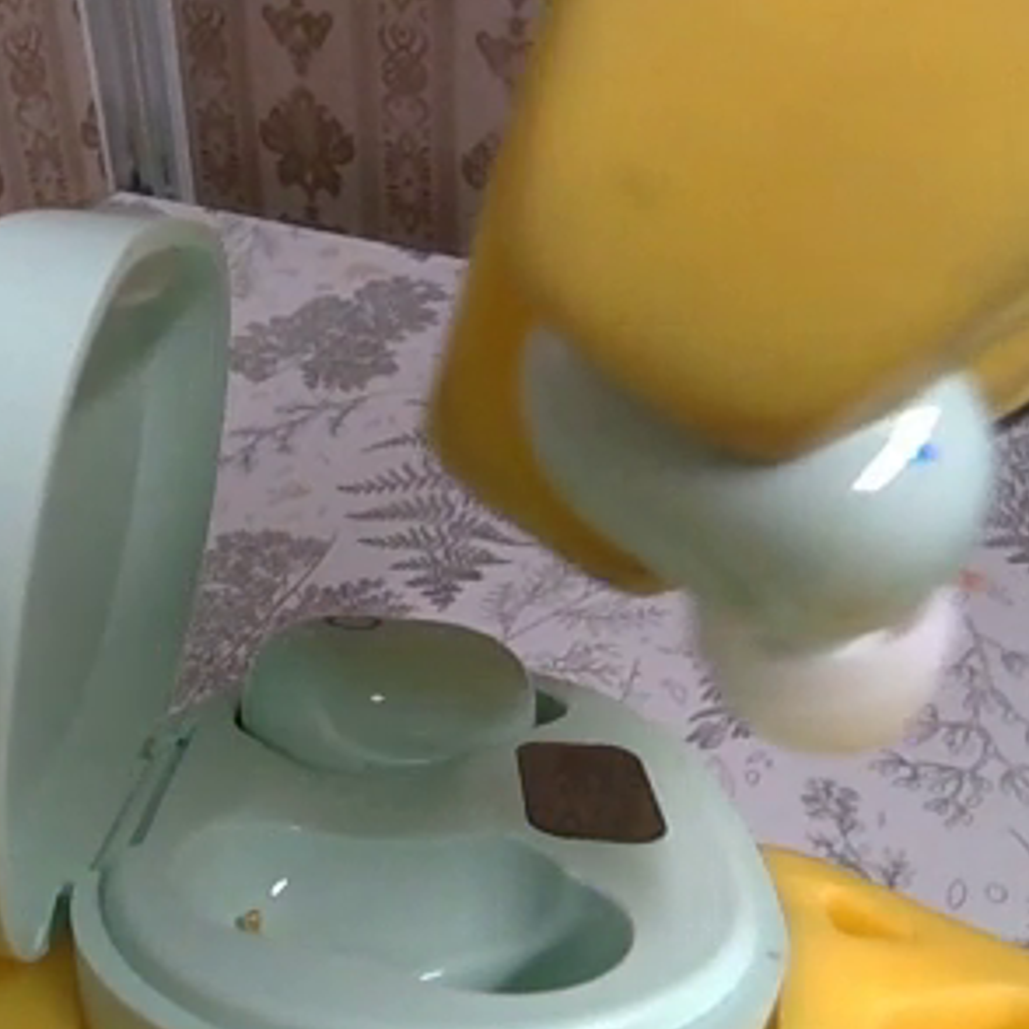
Input: From this vantage point, how far off is the pale mint charging case? (in cm)
Output: 7.4 centimetres
Input: What's the physical length of the earbud located at (341, 691)? (in cm)
Output: 2.0 centimetres
